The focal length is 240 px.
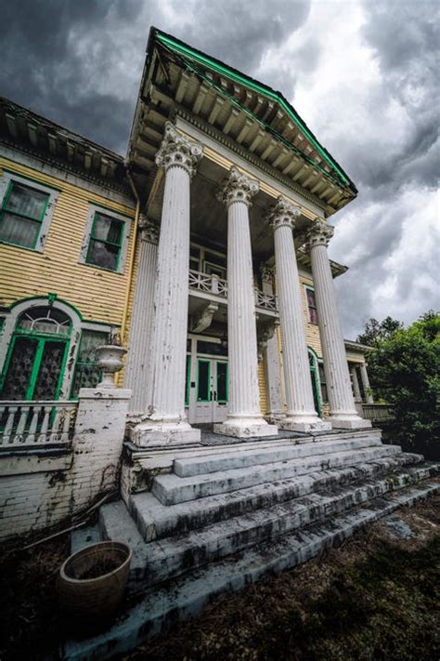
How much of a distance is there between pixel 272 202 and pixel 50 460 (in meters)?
9.16

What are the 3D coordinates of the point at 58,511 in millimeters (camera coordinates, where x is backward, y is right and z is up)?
(-3557, -2408, -2690)

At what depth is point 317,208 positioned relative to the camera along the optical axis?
31.6ft

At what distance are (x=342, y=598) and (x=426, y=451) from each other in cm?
779

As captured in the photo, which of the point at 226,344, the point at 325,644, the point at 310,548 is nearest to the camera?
the point at 325,644

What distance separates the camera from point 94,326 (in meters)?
7.07

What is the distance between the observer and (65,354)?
6582 millimetres

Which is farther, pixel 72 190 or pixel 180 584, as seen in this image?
pixel 72 190

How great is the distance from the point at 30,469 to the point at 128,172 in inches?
334

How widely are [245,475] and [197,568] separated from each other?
54.9 inches

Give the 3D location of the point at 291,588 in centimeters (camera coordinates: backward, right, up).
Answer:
(-235, 70, -253)

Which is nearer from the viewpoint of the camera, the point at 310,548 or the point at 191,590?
the point at 191,590

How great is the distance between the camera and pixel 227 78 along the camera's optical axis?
23.2 ft

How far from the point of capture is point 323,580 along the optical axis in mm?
2473

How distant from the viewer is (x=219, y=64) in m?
6.88

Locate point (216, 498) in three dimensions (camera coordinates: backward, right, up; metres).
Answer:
(-3.29, -0.04, -2.31)

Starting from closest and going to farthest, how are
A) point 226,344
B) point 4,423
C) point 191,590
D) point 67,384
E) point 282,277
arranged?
point 191,590 → point 4,423 → point 67,384 → point 282,277 → point 226,344

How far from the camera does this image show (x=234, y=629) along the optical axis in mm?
1942

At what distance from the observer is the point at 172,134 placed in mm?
6188

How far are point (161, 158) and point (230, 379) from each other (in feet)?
20.2

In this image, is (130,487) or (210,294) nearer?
(130,487)

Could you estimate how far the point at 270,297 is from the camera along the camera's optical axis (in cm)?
1023

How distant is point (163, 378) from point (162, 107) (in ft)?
24.0
